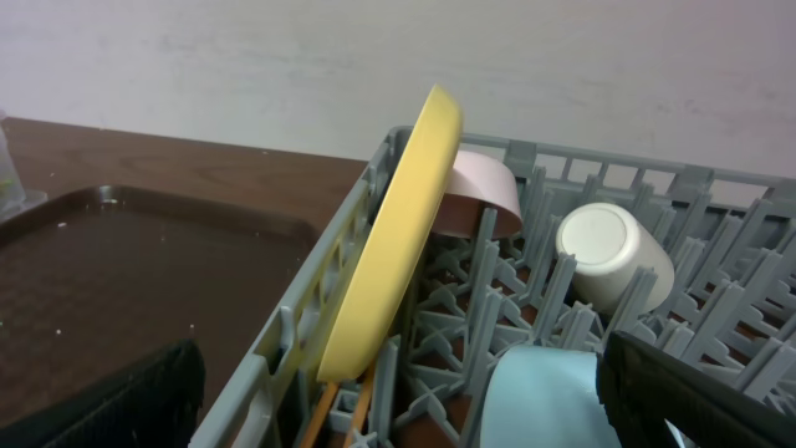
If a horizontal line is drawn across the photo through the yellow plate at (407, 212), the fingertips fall below it.
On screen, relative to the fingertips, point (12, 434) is lower.
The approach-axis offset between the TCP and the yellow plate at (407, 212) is 8 centimetres.
